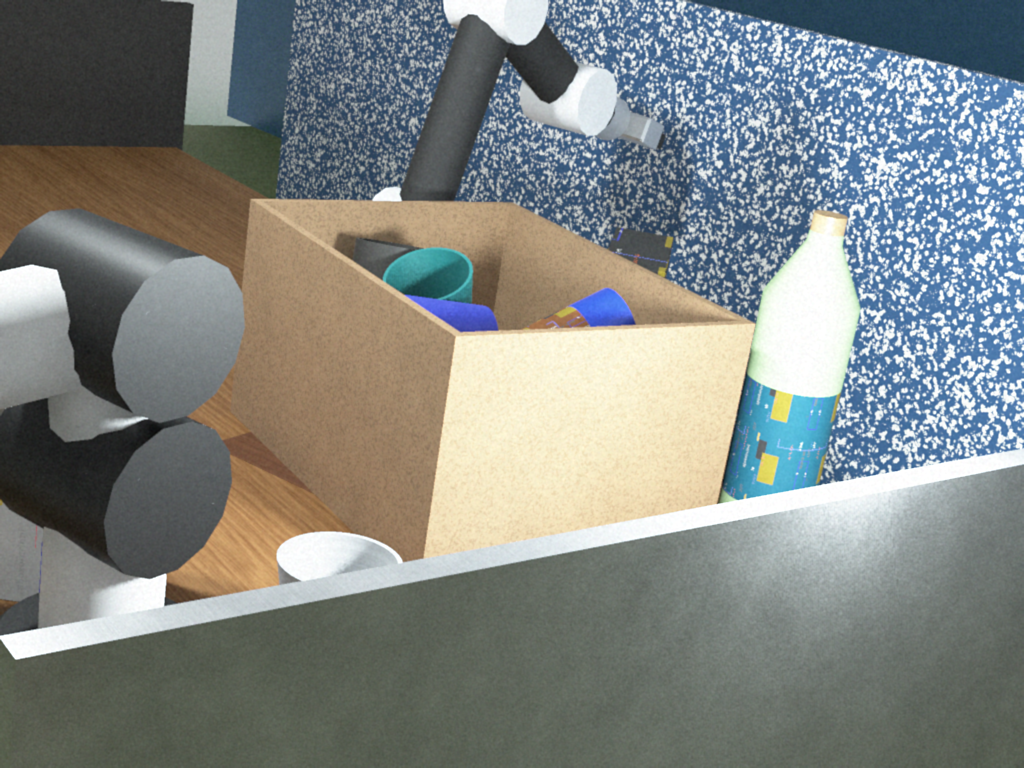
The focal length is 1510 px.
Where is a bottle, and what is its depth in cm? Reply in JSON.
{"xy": [794, 369], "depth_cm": 133.8}
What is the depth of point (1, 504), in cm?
107.9
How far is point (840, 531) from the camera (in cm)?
95.5
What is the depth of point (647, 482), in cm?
129.9
